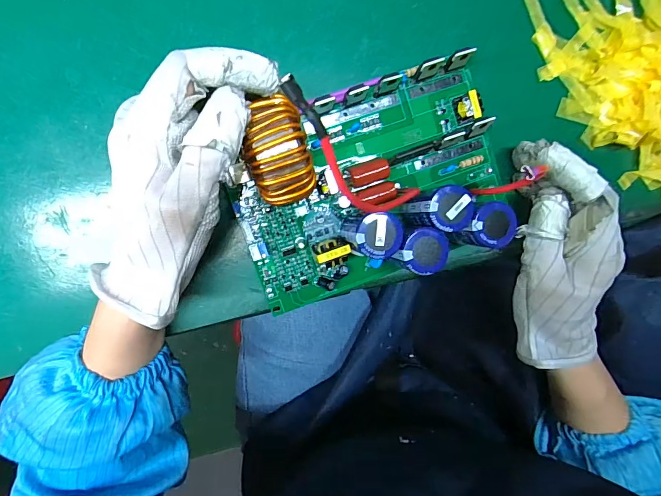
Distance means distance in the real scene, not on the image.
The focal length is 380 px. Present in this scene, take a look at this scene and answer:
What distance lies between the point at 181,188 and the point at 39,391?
0.157 metres

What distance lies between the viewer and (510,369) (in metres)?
0.374

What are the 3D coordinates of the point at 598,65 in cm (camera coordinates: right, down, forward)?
(21.0, -14.3, 30.6)

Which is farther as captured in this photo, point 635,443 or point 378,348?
point 378,348

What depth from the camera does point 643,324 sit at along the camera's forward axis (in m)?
0.310

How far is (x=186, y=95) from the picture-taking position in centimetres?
17.2

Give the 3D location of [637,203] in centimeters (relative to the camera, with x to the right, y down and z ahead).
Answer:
(26.0, -3.8, 33.5)

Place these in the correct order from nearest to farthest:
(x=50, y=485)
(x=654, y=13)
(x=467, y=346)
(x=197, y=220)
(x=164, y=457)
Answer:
(x=197, y=220)
(x=50, y=485)
(x=164, y=457)
(x=654, y=13)
(x=467, y=346)

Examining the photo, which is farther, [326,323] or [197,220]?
[326,323]

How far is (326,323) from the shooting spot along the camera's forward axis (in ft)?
1.279

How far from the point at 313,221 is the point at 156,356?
0.139m

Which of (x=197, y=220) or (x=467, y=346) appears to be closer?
(x=197, y=220)

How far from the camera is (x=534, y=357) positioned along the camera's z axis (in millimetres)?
286

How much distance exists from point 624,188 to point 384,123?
8.40 inches

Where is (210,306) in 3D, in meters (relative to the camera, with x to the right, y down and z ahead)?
(-0.087, 0.043, 0.275)

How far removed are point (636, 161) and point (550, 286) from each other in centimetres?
16.1

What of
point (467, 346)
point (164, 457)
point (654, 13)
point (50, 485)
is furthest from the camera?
point (467, 346)

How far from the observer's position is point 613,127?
31.6 centimetres

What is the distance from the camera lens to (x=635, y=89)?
30.7 cm

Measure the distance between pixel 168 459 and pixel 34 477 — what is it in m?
0.082

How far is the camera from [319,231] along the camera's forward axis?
27.7 centimetres

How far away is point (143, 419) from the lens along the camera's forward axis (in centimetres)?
23.0

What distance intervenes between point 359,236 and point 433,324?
25.9 cm
